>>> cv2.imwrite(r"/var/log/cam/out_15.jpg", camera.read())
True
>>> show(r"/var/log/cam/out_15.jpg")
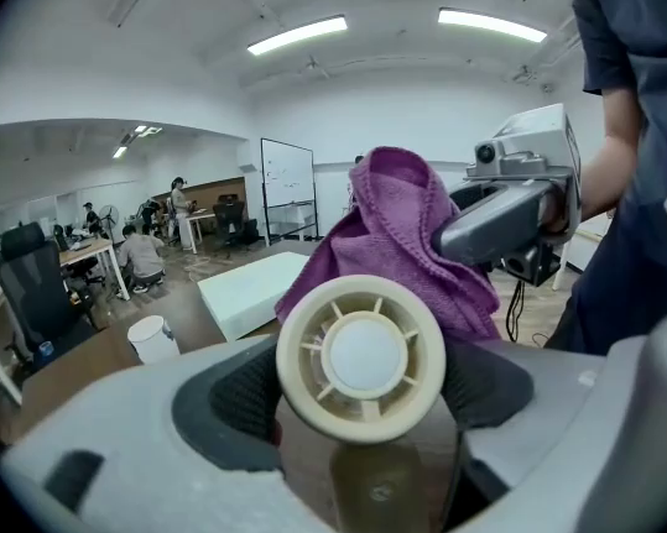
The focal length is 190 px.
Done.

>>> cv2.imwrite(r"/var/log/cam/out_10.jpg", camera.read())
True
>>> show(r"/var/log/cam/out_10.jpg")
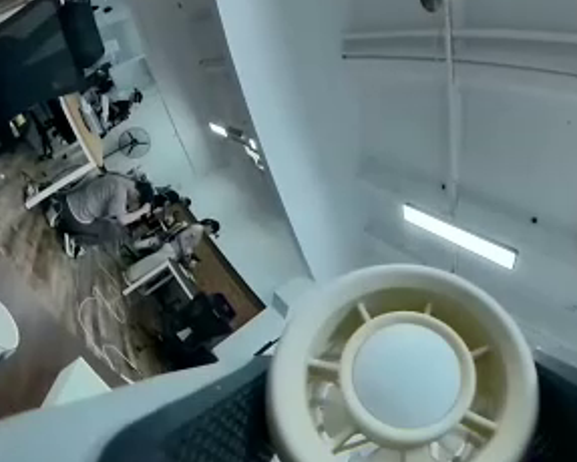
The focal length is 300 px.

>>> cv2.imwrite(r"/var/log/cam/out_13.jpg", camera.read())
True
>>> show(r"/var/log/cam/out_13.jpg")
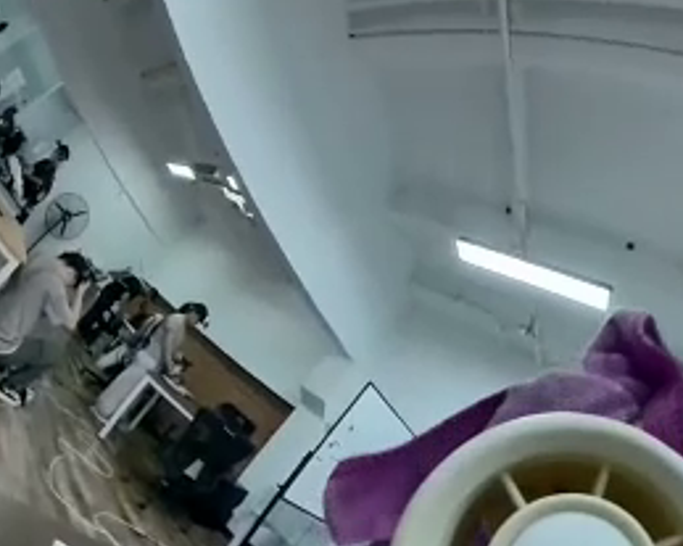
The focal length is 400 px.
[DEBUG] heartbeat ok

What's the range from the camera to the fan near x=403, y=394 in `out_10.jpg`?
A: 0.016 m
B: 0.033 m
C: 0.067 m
C: 0.067 m
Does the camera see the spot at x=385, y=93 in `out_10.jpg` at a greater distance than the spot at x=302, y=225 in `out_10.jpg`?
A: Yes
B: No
B: No
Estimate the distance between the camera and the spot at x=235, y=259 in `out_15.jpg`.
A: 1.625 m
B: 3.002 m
B: 3.002 m
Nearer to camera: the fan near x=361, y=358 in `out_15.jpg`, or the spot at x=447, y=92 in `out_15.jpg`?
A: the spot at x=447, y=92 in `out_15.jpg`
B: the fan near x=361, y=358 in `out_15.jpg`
B: the fan near x=361, y=358 in `out_15.jpg`
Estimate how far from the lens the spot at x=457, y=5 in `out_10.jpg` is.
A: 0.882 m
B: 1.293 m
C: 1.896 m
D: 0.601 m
C: 1.896 m
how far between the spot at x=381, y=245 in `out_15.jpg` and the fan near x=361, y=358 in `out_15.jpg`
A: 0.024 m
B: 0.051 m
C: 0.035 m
B: 0.051 m
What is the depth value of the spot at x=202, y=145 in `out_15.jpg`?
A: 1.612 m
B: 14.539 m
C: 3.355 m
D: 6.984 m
C: 3.355 m
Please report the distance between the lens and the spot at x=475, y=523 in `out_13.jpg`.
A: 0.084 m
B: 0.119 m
A: 0.084 m
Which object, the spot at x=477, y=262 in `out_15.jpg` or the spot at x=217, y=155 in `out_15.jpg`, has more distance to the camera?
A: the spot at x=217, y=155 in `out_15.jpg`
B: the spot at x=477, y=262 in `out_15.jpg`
A: the spot at x=217, y=155 in `out_15.jpg`
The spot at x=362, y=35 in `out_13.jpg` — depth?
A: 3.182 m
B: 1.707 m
A: 3.182 m
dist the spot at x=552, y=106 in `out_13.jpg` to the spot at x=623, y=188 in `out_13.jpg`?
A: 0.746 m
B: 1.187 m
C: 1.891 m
A: 0.746 m
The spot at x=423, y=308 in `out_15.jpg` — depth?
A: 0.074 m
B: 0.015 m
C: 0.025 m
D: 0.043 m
A: 0.074 m
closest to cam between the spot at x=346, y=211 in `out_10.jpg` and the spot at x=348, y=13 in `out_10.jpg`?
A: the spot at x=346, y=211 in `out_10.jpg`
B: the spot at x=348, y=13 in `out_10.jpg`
B: the spot at x=348, y=13 in `out_10.jpg`
